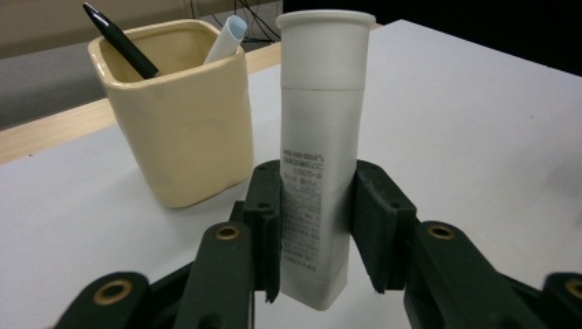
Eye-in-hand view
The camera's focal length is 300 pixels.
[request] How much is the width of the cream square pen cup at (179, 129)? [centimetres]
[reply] 8.2 cm
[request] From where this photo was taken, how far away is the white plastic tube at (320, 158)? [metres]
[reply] 0.086 m
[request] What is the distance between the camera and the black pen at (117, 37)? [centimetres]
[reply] 19.2 cm
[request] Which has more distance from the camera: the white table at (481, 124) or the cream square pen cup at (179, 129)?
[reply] the white table
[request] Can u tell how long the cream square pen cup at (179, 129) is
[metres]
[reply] 0.129 m
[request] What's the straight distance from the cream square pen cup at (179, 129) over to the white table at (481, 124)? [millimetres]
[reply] 324 mm
